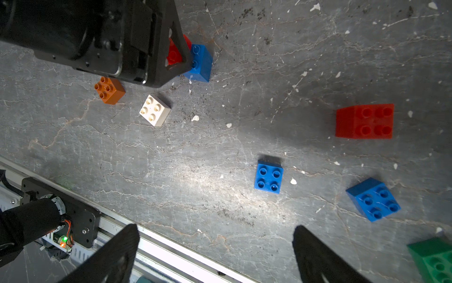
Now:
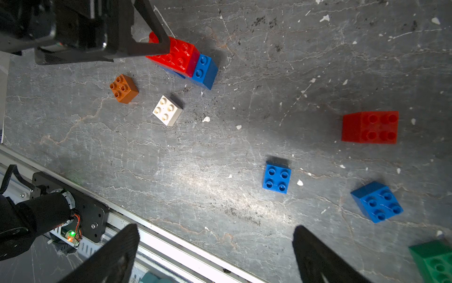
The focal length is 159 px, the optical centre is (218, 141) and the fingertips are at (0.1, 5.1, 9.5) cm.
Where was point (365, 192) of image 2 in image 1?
[361, 190]
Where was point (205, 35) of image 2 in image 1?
[191, 30]
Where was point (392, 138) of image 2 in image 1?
[387, 132]
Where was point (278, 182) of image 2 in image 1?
[270, 182]
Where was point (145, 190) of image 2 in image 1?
[136, 193]
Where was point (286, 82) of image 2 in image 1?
[277, 76]
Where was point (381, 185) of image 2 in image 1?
[377, 182]
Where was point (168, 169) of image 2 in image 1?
[158, 171]
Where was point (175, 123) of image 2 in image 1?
[163, 124]
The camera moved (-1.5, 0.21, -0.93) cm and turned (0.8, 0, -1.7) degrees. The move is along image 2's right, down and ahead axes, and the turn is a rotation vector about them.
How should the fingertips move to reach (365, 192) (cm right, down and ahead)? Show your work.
Same point in image 1: (361, 190)
Lens distortion: small
Without the rotation = (361, 190) rotated by (-0.8, 0, 1.7) degrees = (360, 197)
Shift in x = 360 − 365 = -5 px, too small to triangulate
Depth by eye ≈ 19.1 cm
Right of the camera ≈ 17.8 cm
Down from the camera ≈ 5.7 cm
Offset = (right, down, depth) − fingertips = (17.8, 5.7, 19.1) − (0.1, 5.1, 9.5) = (17.7, 0.6, 9.6) cm
Between the fingers? no
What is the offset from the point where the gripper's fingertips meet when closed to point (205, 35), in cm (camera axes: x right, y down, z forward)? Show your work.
Same point in image 1: (191, 30)
Lens distortion: small
Without the rotation = (191, 30) rotated by (-0.8, 0, 1.7) degrees = (194, 33)
Shift in x = 194 − 205 = -11 px
Pixels from centre = 194 − 218 = -24 px
Depth = (focal length × move right − pixels from centre × move ahead) ÷ shift = (159 × (-1.5) − (-24) × (-0.93)) ÷ (-11) = (-238.5 − 22.32) ÷ (-11) = -260.82 ÷ (-11) = 23.7 cm
Right of the camera ≈ -1.9 cm
Down from the camera ≈ -14.8 cm
Offset = (right, down, depth) − fingertips = (-1.9, -14.8, 23.7) − (0.1, 5.1, 9.5) = (-2.0, -19.9, 14.2) cm
Between the fingers? no
